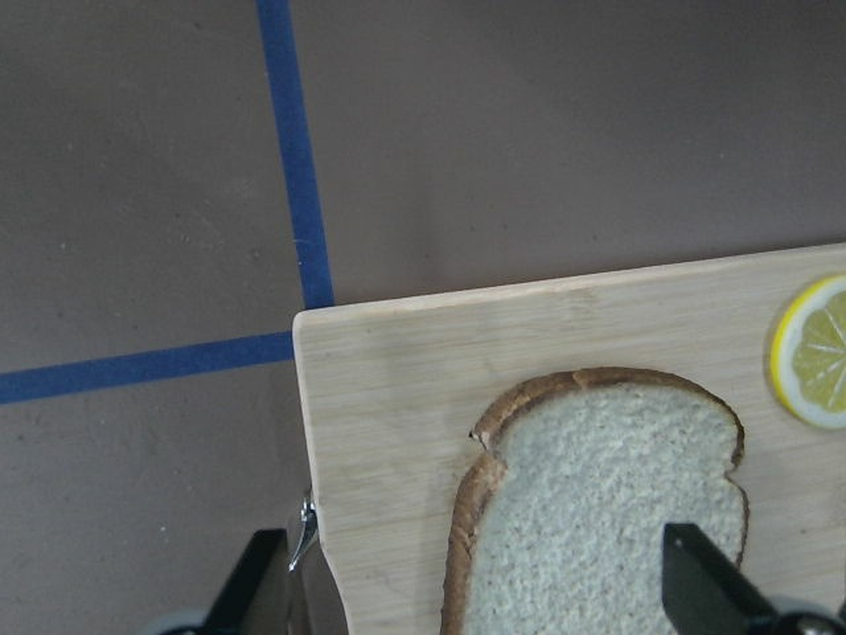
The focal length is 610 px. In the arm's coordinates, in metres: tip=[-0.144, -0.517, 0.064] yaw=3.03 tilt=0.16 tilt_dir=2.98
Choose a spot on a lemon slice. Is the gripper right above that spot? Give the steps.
Lemon slice: pixel (809, 343)
Where the gripper would land: (438, 475)
Error right in the image: about 0.137 m
Error up in the image: about 0.042 m
Image right, in the arm's axes = (cos(yaw), sin(yaw)) = (cos(3.03), sin(3.03)) = (-0.994, 0.111)
Image up, in the arm's axes = (-sin(yaw), cos(yaw)) = (-0.111, -0.994)
Move = error right * image right + error up * image up = 0.137 * (-0.994, 0.111) + 0.042 * (-0.111, -0.994) = (-0.141, -0.027) m
Goal = tip + move = (-0.144, -0.517) + (-0.141, -0.027) = (-0.285, -0.544) m
Length of the move = sqrt((-0.141)^2 + (-0.027)^2) = 0.144 m
Lined up (within 0.02 m)? 0.144 >= 0.02, so no
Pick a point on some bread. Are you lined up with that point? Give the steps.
Bread: pixel (600, 455)
Where the gripper would land: (438, 475)
Error right in the image: about 0.054 m
Error up in the image: about 0.007 m
Image right, in the arm's axes = (cos(yaw), sin(yaw)) = (cos(3.03), sin(3.03)) = (-0.994, 0.111)
Image up, in the arm's axes = (-sin(yaw), cos(yaw)) = (-0.111, -0.994)
Move = error right * image right + error up * image up = 0.054 * (-0.994, 0.111) + 0.007 * (-0.111, -0.994) = (-0.054, -0.001) m
Goal = tip + move = (-0.144, -0.517) + (-0.054, -0.001) = (-0.198, -0.518) m
Length of the move = sqrt((-0.054)^2 + (-0.001)^2) = 0.054 m
Lined up (within 0.02 m)? 0.054 >= 0.02, so no
